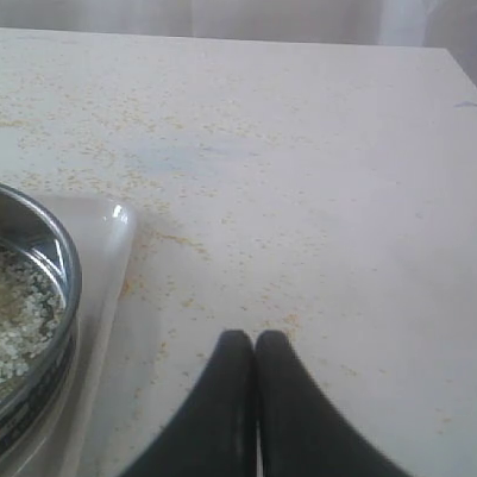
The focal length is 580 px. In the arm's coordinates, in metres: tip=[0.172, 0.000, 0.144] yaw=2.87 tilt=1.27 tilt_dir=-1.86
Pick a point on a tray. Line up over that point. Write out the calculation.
Tray: pixel (107, 282)
Spot straight below the gripper: below the image
Gap right in the image ≈ -0.068 m
Gap up in the image ≈ 0.180 m
Image right, in the arm's axes = (cos(yaw), sin(yaw)) = (cos(2.87), sin(2.87)) = (-0.963, 0.268)
Image up, in the arm's axes = (-sin(yaw), cos(yaw)) = (-0.268, -0.963)
Move = gap right × image right + gap up × image up = -0.068 × (-0.963, 0.268) + 0.180 × (-0.268, -0.963) = (0.017, -0.192) m
Goal = tip + move = (0.172, 0.000) + (0.017, -0.192) = (0.189, -0.192) m
Length of the move = √(0.017² + (-0.192)²) = 0.193 m
Already lined up (within 0.02 m)? 0.193 ≥ 0.02, so no
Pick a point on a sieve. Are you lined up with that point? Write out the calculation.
Sieve: pixel (60, 258)
Spot straight below the gripper: below the image
Gap right in the image ≈ -0.088 m
Gap up in the image ≈ 0.160 m
Image right, in the arm's axes = (cos(yaw), sin(yaw)) = (cos(2.87), sin(2.87)) = (-0.963, 0.268)
Image up, in the arm's axes = (-sin(yaw), cos(yaw)) = (-0.268, -0.963)
Move = gap right × image right + gap up × image up = -0.088 × (-0.963, 0.268) + 0.160 × (-0.268, -0.963) = (0.042, -0.178) m
Goal = tip + move = (0.172, 0.000) + (0.042, -0.178) = (0.214, -0.178) m
Length of the move = √(0.042² + (-0.178)²) = 0.183 m
Lined up (within 0.02 m)? 0.183 ≥ 0.02, so no
